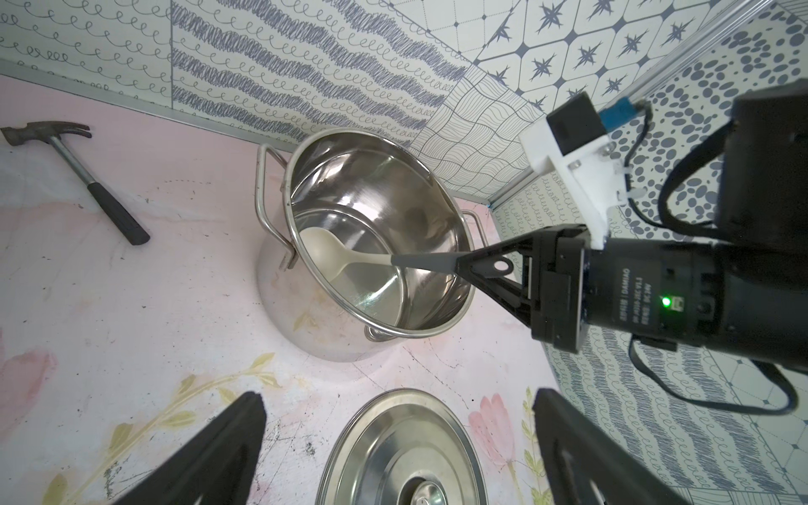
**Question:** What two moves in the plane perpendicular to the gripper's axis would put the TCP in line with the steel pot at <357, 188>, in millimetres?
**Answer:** left by 67; down by 44

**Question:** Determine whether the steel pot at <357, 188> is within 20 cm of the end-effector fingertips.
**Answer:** no

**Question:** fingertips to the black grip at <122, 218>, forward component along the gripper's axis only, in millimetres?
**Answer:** 237

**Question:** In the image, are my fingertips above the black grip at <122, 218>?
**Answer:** no

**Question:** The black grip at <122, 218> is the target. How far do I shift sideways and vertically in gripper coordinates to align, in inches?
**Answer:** left by 12.3; down by 1.2

